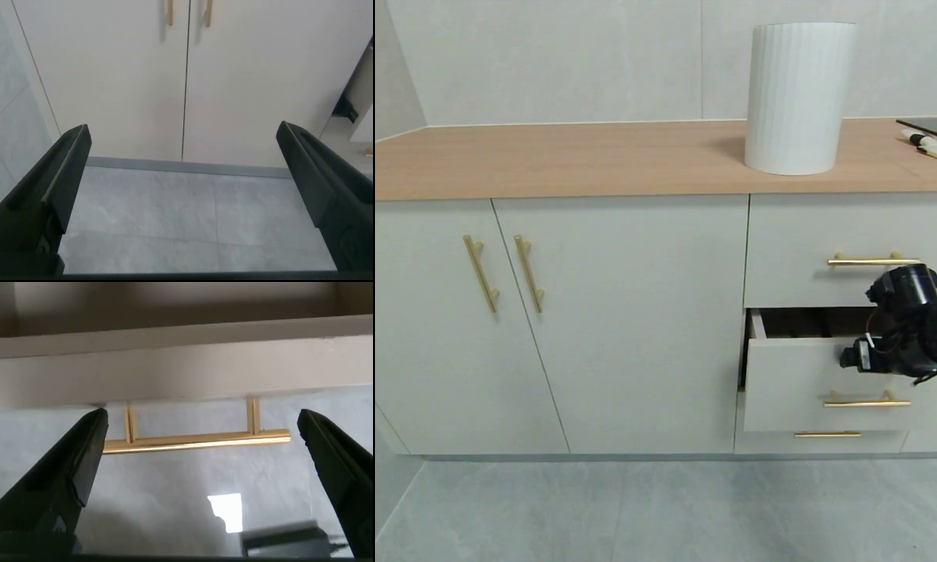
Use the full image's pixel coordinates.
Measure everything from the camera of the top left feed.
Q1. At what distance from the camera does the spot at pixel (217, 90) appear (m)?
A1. 0.697m

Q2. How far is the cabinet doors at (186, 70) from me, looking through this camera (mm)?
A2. 658mm

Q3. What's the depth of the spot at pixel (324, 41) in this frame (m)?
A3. 0.603m

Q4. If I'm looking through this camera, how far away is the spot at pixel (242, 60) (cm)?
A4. 63.7cm

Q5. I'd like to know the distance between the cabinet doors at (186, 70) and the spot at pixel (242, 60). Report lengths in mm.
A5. 142mm

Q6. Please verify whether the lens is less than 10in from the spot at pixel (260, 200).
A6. no

